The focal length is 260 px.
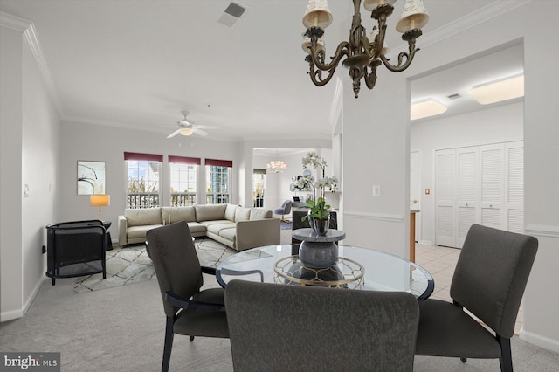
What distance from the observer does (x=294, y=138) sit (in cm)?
727

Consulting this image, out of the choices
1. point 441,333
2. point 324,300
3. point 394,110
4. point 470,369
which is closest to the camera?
point 324,300

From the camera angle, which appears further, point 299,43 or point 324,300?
point 299,43

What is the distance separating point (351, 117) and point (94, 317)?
337 cm

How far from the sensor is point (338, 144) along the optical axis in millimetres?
5309

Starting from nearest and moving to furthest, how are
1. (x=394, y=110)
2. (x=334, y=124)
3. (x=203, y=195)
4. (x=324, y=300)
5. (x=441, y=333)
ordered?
(x=324, y=300) → (x=441, y=333) → (x=394, y=110) → (x=334, y=124) → (x=203, y=195)

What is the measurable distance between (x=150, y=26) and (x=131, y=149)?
432 cm

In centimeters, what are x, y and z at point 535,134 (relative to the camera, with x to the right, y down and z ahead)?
(198, -40, 202)

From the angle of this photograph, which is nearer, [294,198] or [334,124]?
[334,124]

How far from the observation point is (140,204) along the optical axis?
6.29 m

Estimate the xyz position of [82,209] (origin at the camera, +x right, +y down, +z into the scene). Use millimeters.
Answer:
(-4080, 479, 5422)

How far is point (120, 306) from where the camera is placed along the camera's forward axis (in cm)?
263

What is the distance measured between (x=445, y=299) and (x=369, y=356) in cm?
277

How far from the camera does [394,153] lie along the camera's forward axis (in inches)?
110

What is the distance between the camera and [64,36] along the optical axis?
259 cm

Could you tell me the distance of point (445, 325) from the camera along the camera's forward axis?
1344 mm

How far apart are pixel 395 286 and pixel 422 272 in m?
0.36

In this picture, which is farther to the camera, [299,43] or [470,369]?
[299,43]

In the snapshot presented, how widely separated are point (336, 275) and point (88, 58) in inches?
140

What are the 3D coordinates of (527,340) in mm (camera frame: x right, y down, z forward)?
(1927, 1195, 2029)

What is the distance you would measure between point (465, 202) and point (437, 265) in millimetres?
1815

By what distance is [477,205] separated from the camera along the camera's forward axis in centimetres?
490

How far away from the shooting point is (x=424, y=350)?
1.21 metres
